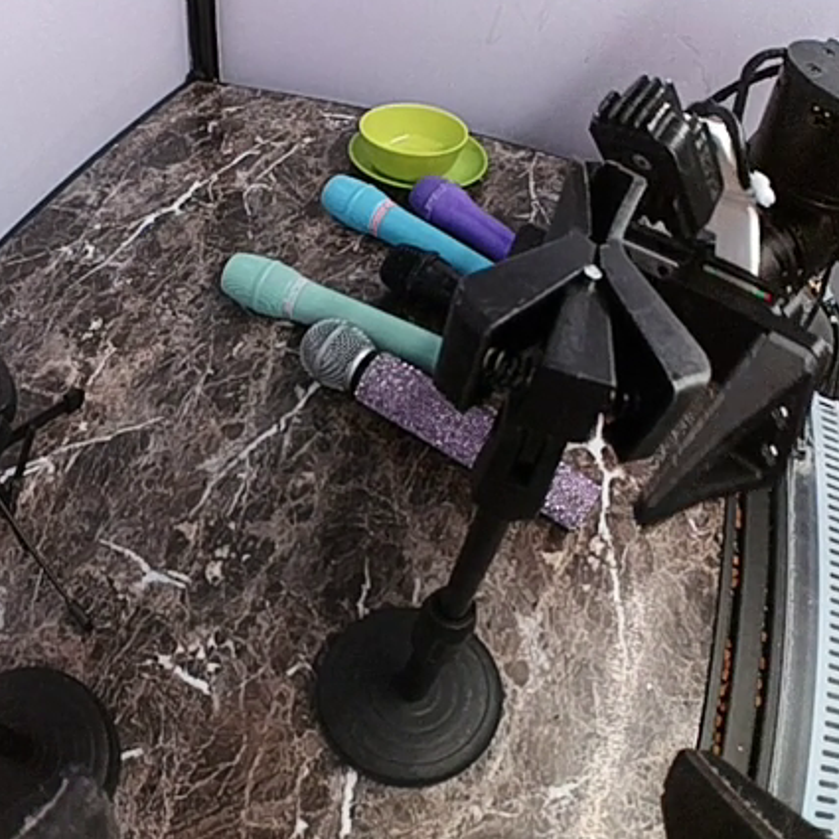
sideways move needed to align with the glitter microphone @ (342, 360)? Left: 29 mm.
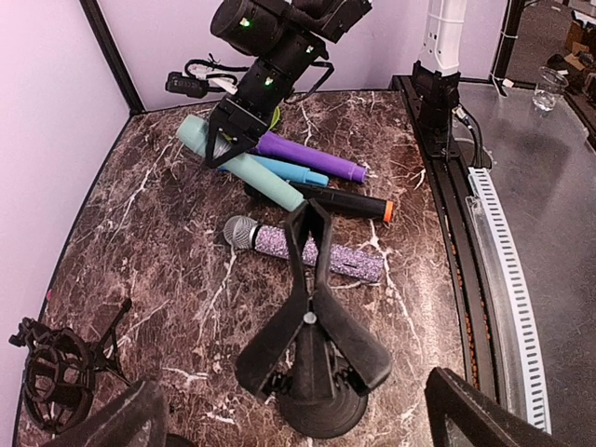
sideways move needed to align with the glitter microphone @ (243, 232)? Left: 72 mm.
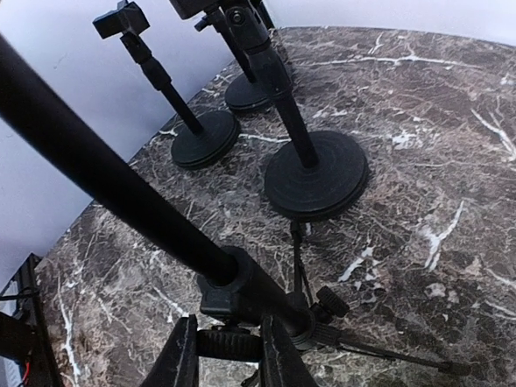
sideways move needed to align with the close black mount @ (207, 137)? Left: 29 mm.
